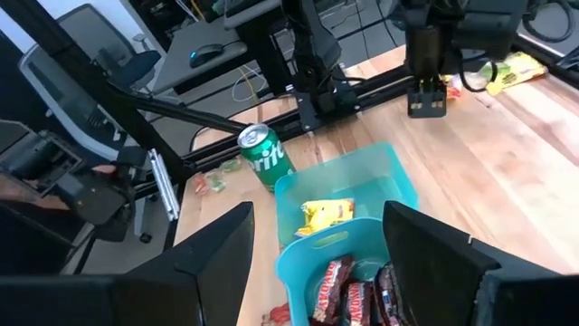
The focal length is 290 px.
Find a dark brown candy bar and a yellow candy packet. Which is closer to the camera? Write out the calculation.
Dark brown candy bar: pixel (358, 289), depth ≈ 34.3 cm
Yellow candy packet: pixel (327, 213), depth ≈ 43.2 cm
Comparison: 34.3 < 43.2
Closer to the camera: dark brown candy bar
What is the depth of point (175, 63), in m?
1.079
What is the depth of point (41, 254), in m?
1.868
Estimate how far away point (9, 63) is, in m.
1.722
